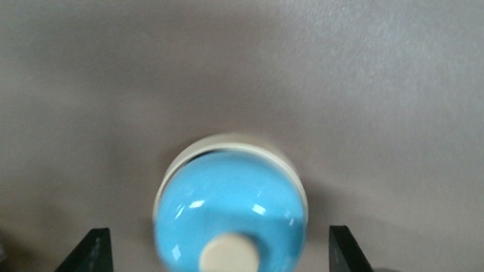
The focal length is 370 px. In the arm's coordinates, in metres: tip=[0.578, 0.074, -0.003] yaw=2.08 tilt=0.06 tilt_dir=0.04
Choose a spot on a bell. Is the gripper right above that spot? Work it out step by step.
Bell: at (231, 233)
Where the gripper would land: (220, 233)
Offset right in the picture ~ 0.007 m
Offset up in the picture ~ 0.023 m
Picture right, in the arm's axes = (cos(yaw), sin(yaw)) = (cos(2.08), sin(2.08)) = (-0.487, 0.873)
Picture up, in the arm's axes = (-sin(yaw), cos(yaw)) = (-0.873, -0.487)
Move = offset right * picture right + offset up * picture up = 0.007 * (-0.487, 0.873) + 0.023 * (-0.873, -0.487) = (-0.023, -0.005) m
Goal = tip + move = (0.578, 0.074) + (-0.023, -0.005) = (0.555, 0.069) m
Length of the move = sqrt((-0.023)**2 + (-0.005)**2) = 0.024 m
Lined up (within 0.02 m)? 0.024 >= 0.02, so no
